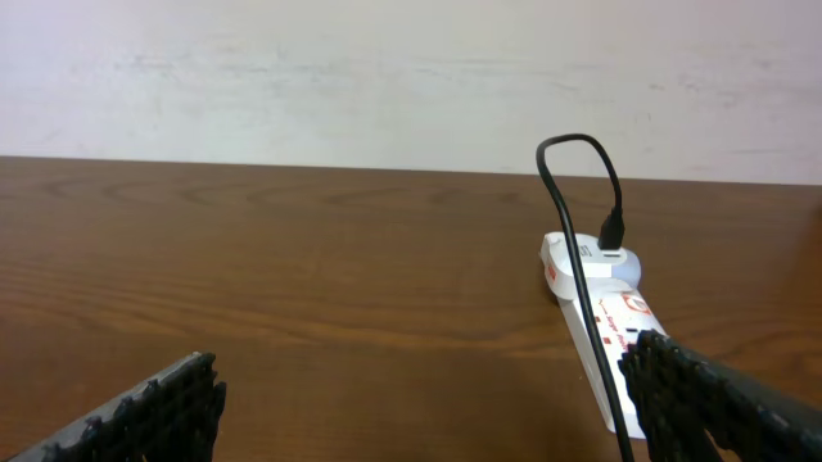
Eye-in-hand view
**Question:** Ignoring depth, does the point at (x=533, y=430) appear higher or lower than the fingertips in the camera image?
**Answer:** Lower

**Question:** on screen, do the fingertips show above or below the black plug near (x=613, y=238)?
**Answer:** Below

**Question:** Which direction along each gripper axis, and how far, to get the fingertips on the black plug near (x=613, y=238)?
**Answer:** 16.5 cm right; 7.5 cm down; 23.2 cm forward

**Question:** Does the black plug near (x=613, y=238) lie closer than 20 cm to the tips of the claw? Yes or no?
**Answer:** No

